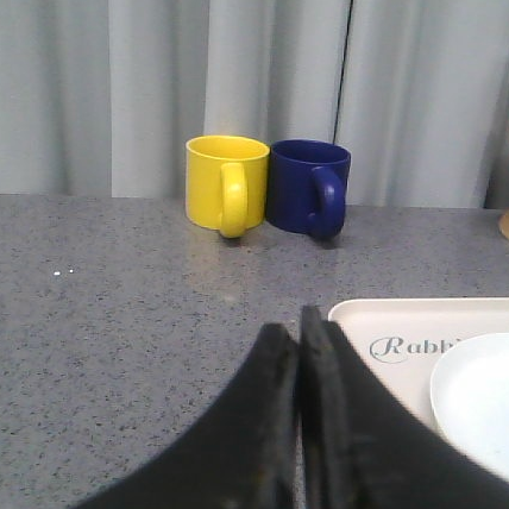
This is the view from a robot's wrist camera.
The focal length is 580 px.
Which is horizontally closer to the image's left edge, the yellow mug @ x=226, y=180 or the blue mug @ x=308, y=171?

the yellow mug

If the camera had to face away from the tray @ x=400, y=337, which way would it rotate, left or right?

left

